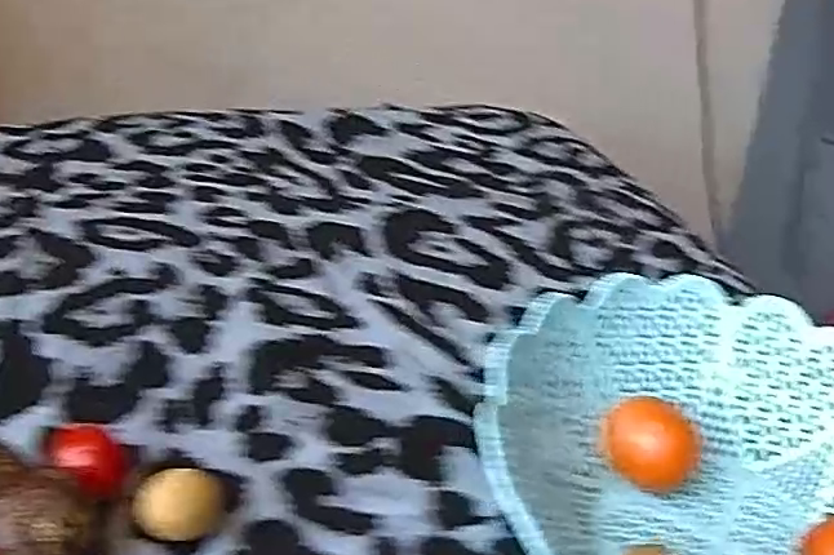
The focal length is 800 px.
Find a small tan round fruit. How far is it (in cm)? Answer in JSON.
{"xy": [181, 507], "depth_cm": 26.8}
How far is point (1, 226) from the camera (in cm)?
42.5
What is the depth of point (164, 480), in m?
0.271
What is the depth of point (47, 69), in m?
1.125
